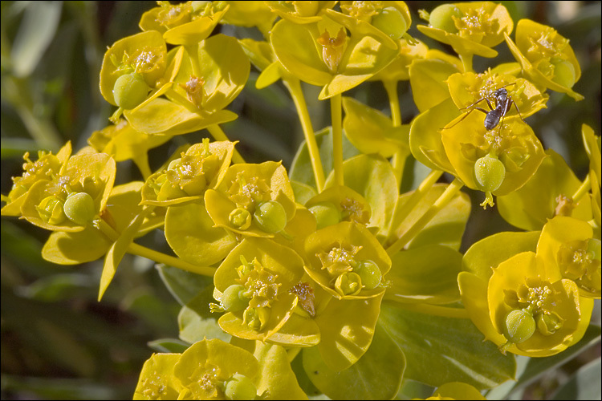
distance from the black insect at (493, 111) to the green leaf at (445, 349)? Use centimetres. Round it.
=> The distance is about 3 cm.
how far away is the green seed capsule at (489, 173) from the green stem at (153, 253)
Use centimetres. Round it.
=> 4 cm
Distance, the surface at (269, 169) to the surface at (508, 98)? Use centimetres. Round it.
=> About 3 cm apart.
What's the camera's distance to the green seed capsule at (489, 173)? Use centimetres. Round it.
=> Its depth is about 12 cm.
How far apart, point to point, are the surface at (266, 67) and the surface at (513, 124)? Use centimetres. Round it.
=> ~4 cm
